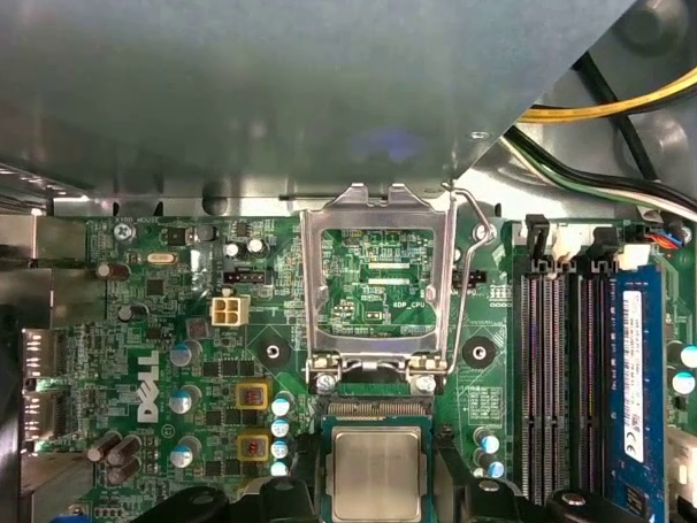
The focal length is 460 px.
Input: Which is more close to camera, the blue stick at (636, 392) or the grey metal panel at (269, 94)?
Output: the grey metal panel
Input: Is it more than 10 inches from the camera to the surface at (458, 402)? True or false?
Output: false
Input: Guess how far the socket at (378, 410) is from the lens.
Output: 6.1 inches
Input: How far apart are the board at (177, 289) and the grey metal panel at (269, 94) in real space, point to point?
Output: 4.3 inches
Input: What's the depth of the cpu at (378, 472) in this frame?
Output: 5.9 inches
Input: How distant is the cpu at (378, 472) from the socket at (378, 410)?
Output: 0.8 inches
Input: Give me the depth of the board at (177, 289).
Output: 6.6 inches
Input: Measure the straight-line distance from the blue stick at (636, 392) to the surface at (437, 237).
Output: 3.2 inches
